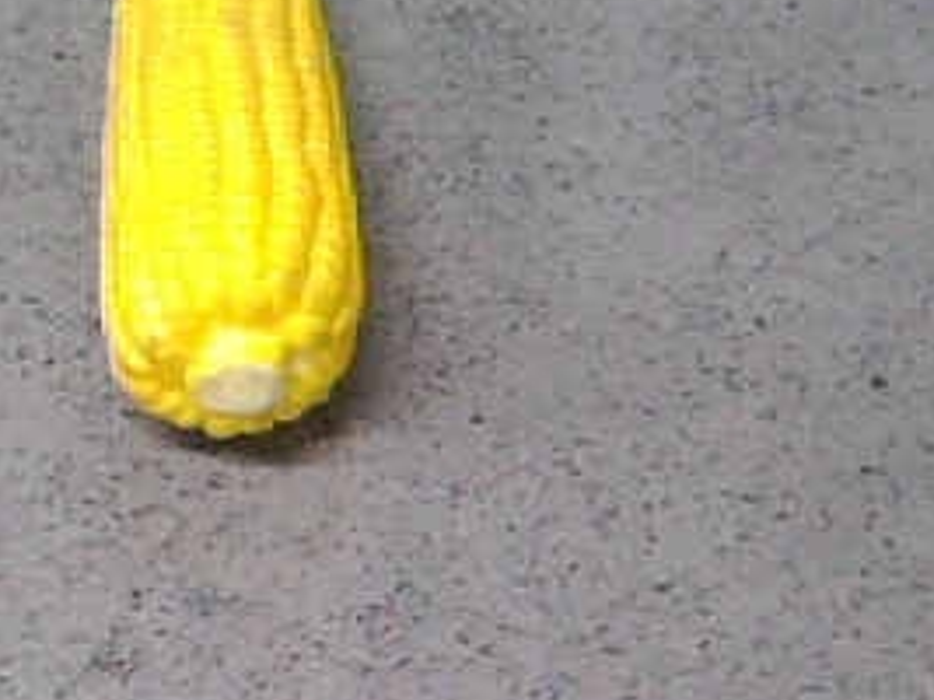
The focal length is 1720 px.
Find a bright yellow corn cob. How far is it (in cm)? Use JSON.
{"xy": [229, 197], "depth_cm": 32.5}
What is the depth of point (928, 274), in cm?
37.8
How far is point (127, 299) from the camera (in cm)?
32.0
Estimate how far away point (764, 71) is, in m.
0.421
